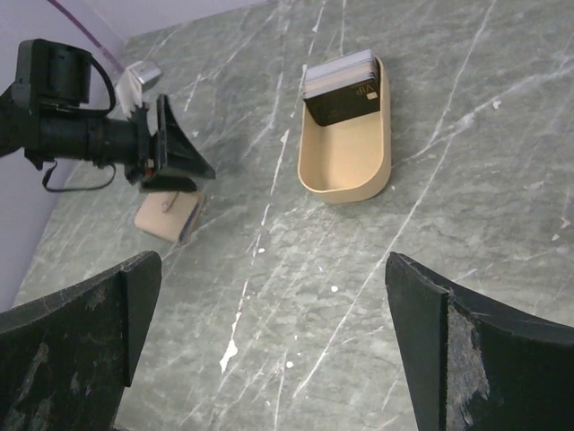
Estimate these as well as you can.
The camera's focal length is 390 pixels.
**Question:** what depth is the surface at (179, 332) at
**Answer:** It's 508 mm away.

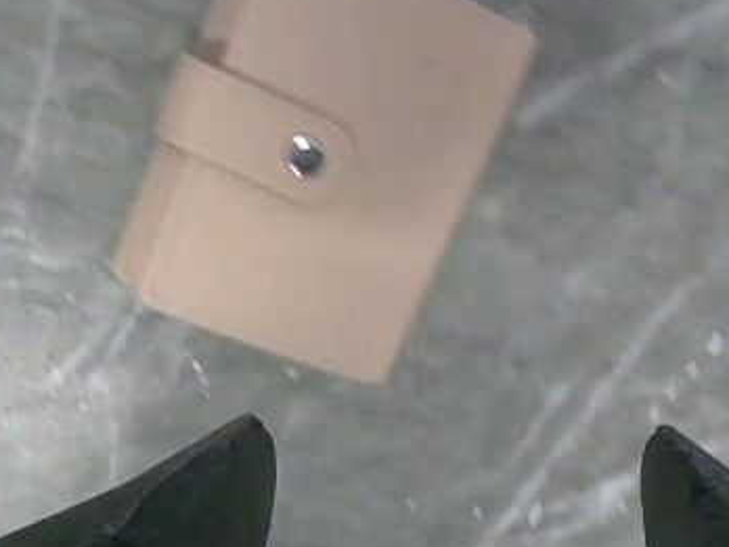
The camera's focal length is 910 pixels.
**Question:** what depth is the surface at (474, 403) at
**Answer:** It's 281 mm away.

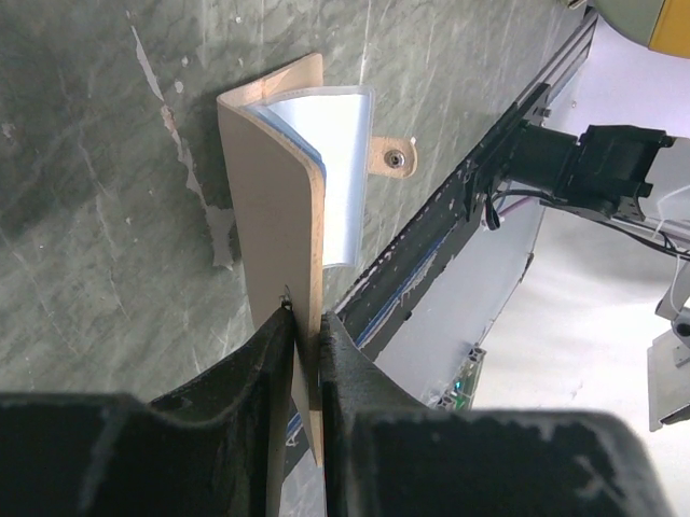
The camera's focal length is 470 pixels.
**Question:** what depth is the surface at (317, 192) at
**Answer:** It's 109 mm away.

